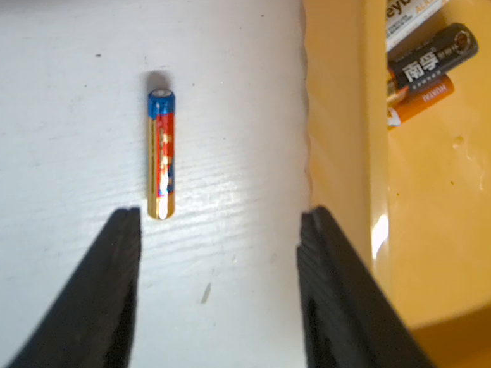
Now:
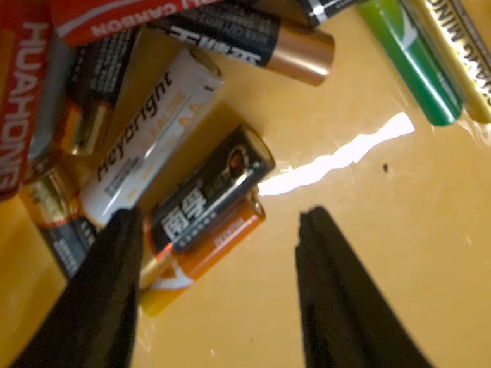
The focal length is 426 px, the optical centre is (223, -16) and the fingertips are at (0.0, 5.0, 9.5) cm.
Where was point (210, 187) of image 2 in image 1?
[442, 53]
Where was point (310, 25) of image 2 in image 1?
out of view
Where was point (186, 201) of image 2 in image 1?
[423, 58]
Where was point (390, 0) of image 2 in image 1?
out of view
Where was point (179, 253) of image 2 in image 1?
[405, 96]
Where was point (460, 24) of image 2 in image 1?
out of view
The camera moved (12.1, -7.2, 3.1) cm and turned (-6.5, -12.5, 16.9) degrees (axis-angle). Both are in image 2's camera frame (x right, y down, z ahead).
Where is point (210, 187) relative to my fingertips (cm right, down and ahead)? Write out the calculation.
Same point in image 1: (442, 53)
Lens distortion: small
With the camera's turn undone = (442, 53) rotated by (6.5, 12.5, -16.9) degrees = (580, -80)
Parallax in x = 580 - 210 = 370 px
Pixels from centre = 580 - 223 = 357 px
Depth = (focal length * move right - pixels from centre * move ahead) / parallax = (426 * 12.1 - 357 * 3.1) / 370 = (5154.6 - 1106.7) / 370 = 4047.9 / 370 = 10.9 cm
Right of the camera: about -0.3 cm
Down from the camera: about 4.9 cm
Offset = (right, down, depth) - fingertips = (-0.3, 4.9, 10.9) - (0.0, 5.0, 9.5) = (-0.3, -0.1, 1.4) cm
Between the fingers? maybe
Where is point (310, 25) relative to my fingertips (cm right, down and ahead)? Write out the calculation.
Same point in image 1: out of view, so can't triangulate
Depth by eye: about 10.8 cm
Right of the camera = (x - centre x) * depth / focal length = (310 - 223) * 10.8 / 426 = 2.2 cm
Down from the camera = (y - centre y) * depth / focal length = (25 - (-16)) * 10.8 / 426 = 1.0 cm
Offset = (right, down, depth) - fingertips = (2.2, 1.0, 10.8) - (0.0, 5.0, 9.5) = (2.2, -4.0, 1.3) cm
Between the fingers? no
